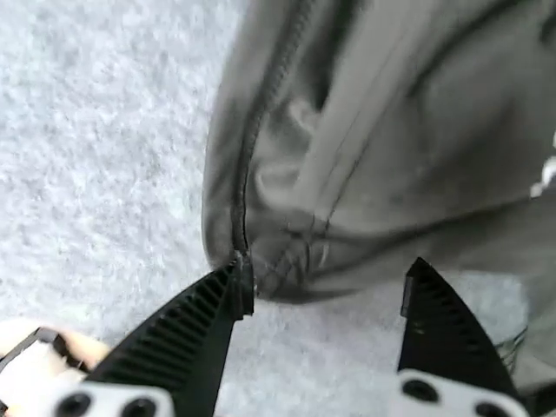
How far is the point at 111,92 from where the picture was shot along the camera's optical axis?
0.497ft

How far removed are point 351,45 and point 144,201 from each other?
0.359ft

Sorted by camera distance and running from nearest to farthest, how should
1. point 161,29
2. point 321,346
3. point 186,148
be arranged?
1. point 161,29
2. point 186,148
3. point 321,346

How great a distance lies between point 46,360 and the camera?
0.818 feet

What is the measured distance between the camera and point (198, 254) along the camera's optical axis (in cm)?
19.3

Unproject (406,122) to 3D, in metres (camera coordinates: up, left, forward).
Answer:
(0.028, -0.048, 0.138)

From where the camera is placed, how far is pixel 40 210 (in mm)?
188

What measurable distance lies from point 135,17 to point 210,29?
1.02 inches

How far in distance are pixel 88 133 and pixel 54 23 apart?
0.04 meters

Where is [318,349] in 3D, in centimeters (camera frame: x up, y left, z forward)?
(-8.3, -2.9, 22.4)

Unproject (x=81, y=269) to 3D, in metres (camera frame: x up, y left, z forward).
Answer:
(-0.035, 0.097, 0.207)

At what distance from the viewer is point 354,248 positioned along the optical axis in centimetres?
16.7

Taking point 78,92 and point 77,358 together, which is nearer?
point 78,92

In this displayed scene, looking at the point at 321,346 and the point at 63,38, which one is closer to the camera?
the point at 63,38

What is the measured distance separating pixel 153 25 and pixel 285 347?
175 mm

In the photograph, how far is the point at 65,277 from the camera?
21.2cm

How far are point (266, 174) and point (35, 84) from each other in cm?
9.5

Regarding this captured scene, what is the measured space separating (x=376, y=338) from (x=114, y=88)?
6.98 inches

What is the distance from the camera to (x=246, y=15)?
5.15 inches

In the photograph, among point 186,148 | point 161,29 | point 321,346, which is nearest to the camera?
point 161,29

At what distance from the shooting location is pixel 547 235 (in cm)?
15.3

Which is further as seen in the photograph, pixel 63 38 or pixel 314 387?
pixel 314 387

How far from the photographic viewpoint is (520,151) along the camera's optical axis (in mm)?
137
